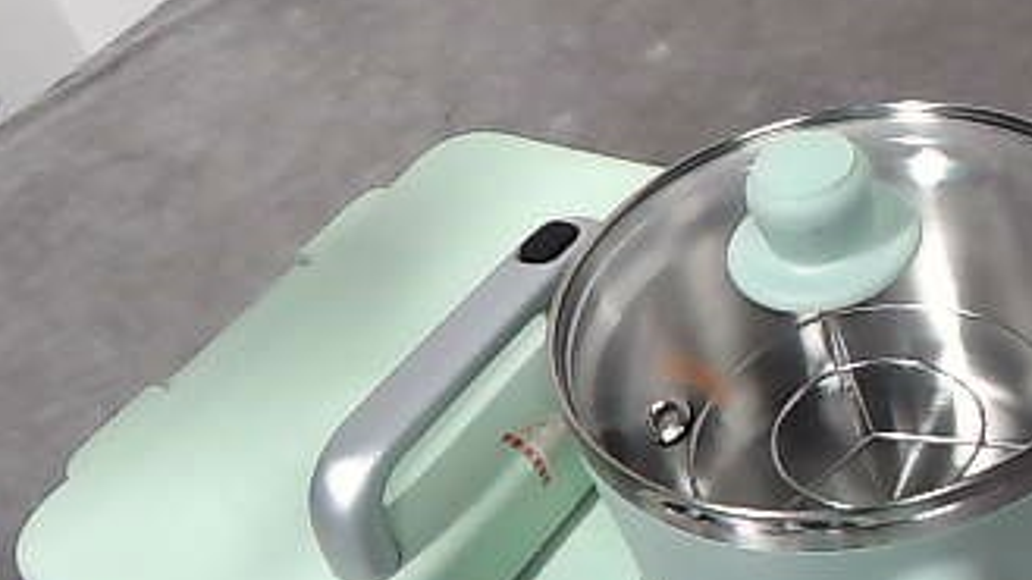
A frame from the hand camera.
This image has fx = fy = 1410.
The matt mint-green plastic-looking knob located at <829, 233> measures 0.041 m across.
